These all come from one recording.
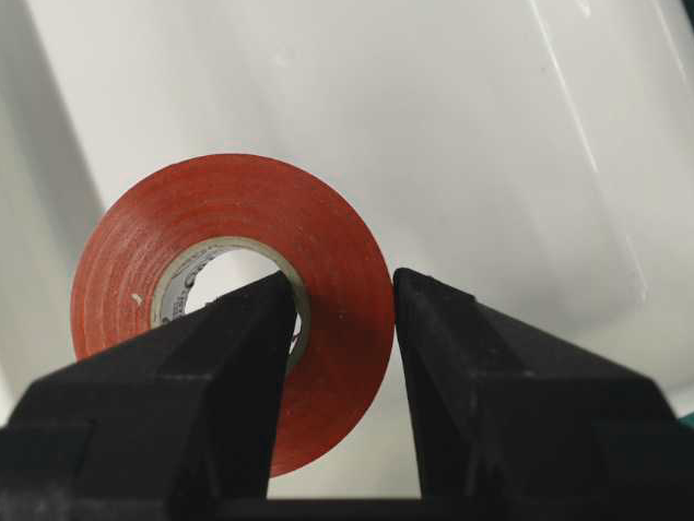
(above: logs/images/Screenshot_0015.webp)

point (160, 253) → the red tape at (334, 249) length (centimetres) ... 3.6
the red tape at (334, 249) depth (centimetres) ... 14.3
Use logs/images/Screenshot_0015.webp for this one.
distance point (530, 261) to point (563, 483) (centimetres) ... 16.7
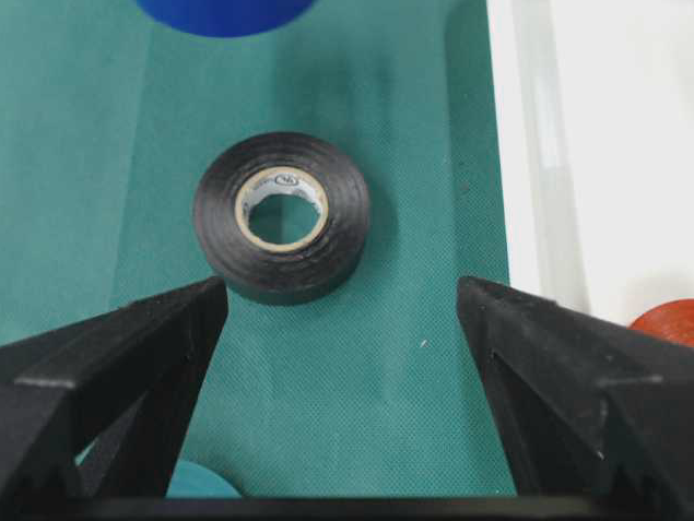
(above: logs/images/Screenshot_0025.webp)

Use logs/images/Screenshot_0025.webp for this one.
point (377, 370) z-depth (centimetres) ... 27.5
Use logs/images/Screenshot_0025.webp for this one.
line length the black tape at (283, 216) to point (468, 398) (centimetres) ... 10.5
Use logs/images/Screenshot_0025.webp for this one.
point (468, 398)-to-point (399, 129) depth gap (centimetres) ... 4.4
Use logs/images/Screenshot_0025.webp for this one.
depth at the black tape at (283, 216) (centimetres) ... 29.8
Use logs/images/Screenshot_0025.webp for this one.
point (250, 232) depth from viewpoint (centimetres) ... 27.6
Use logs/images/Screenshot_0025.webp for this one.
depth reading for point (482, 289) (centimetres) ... 13.7
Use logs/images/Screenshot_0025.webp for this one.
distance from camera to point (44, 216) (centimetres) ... 29.6
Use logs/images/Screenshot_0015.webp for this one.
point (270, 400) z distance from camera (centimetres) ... 13.2
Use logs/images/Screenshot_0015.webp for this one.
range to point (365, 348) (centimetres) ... 14.3
